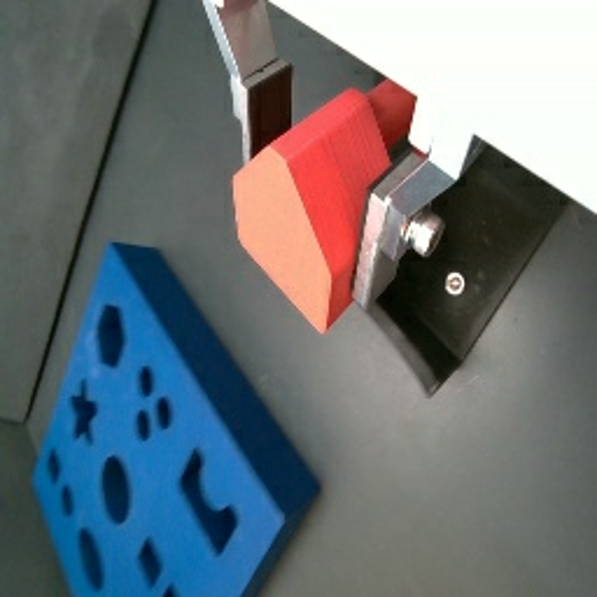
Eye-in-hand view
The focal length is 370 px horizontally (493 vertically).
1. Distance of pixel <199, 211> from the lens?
32.6 cm
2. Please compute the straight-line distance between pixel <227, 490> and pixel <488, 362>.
17.2 cm
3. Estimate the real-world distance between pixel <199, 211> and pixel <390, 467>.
22.3 cm
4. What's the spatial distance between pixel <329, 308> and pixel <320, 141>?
4.4 cm
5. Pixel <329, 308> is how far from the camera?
13.1 cm
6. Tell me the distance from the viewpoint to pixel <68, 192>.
40.3 cm
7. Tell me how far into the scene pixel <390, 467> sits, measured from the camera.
23.4 cm
